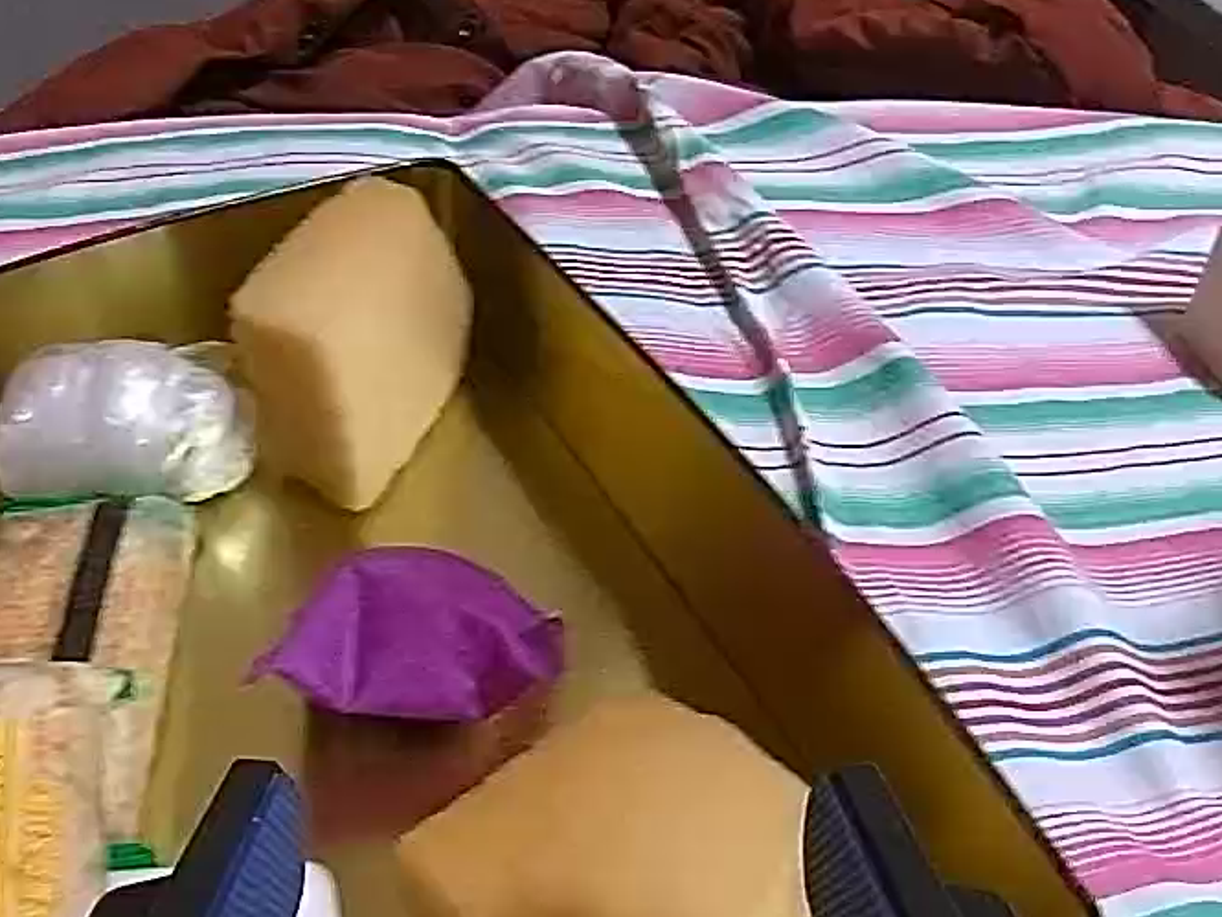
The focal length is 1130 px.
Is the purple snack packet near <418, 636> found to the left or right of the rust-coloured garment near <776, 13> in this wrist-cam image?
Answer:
Left.
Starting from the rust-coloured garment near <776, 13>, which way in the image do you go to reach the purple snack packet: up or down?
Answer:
Down.
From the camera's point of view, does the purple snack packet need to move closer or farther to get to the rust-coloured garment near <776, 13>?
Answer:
Farther.
